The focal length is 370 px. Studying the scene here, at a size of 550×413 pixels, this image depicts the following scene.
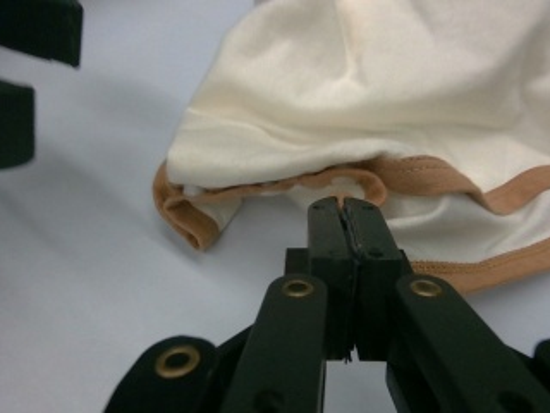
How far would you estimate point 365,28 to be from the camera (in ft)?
0.494

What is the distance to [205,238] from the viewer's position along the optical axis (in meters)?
0.148

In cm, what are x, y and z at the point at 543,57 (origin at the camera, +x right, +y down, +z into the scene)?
(10.8, -6.0, 14.0)

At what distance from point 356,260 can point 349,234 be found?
11 mm

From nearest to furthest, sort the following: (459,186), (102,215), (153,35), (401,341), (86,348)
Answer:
1. (401,341)
2. (459,186)
3. (86,348)
4. (102,215)
5. (153,35)

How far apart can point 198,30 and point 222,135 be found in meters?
0.129

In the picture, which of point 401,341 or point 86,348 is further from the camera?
point 86,348

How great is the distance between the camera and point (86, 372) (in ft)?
0.436

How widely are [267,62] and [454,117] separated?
81mm

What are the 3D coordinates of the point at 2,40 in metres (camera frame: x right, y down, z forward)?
(-0.088, -0.054, 0.130)

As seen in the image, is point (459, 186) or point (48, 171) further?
point (48, 171)

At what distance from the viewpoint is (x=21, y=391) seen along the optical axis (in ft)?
0.436

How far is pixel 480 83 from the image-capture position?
0.451ft

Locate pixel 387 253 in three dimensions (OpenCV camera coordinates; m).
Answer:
(0.024, 0.010, 0.077)

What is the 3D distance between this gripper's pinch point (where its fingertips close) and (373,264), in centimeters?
3.7

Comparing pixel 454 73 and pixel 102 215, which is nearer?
pixel 454 73

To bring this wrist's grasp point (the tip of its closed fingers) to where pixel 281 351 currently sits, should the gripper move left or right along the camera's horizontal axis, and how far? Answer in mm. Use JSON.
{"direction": "left", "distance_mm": 18}

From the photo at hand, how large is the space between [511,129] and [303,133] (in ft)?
0.296

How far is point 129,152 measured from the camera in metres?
0.188

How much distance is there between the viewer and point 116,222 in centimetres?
16.6

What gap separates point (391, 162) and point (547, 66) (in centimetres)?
8.4

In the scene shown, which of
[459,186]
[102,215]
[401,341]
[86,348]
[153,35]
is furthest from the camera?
[153,35]

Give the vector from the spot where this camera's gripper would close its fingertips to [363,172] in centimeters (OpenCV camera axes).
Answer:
(1.1, -1.8, 1.4)

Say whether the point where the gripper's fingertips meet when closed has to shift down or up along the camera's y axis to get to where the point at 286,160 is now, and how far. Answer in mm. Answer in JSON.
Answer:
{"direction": "up", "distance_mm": 21}

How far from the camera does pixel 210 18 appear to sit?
246mm

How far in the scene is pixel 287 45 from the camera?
0.517ft

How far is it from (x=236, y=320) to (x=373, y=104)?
0.095 meters
